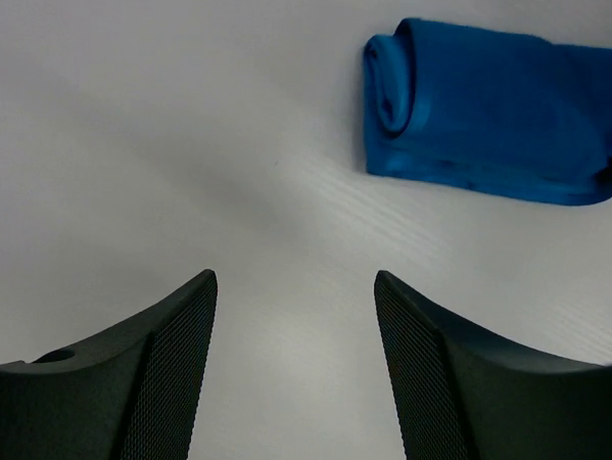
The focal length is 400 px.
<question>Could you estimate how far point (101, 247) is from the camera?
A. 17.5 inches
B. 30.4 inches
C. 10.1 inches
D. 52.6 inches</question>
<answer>C</answer>
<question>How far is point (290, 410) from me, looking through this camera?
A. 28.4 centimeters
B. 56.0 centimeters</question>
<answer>A</answer>
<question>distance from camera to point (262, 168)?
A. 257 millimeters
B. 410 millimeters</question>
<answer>A</answer>
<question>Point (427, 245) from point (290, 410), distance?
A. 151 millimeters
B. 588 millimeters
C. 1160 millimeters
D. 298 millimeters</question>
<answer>A</answer>
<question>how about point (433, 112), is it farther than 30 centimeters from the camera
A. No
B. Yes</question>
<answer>A</answer>
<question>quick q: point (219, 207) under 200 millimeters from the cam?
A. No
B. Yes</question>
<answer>A</answer>
